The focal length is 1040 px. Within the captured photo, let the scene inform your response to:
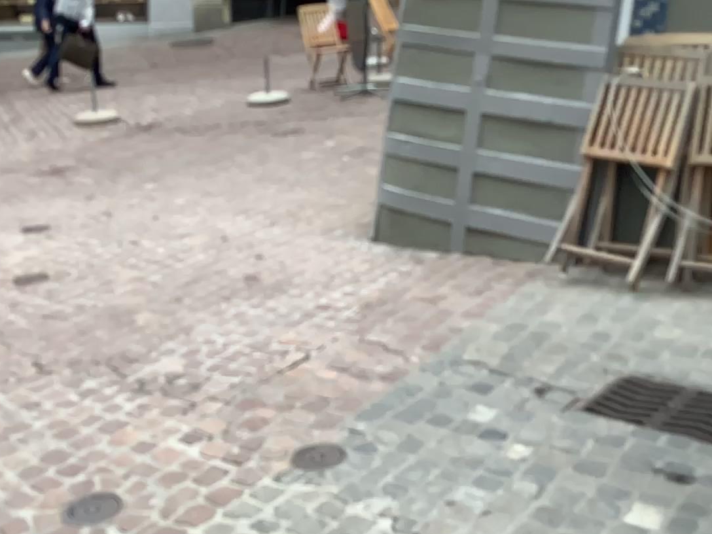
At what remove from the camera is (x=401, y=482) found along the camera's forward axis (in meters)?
3.02

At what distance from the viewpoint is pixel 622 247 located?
4.61 m

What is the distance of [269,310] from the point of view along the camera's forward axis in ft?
14.9

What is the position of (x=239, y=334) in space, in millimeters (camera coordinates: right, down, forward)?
(-485, 283, 4288)

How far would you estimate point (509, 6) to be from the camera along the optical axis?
15.9 feet

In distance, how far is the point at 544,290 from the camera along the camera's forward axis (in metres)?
4.54

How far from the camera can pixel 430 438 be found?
328 cm

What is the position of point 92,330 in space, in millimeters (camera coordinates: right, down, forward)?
(-1153, 277, 4463)

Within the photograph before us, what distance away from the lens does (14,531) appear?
9.47 ft

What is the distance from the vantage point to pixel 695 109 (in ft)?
14.4

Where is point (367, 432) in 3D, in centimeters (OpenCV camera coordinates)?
(3, 53, 334)

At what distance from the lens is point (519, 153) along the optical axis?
4933 millimetres

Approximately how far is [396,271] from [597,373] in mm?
1464
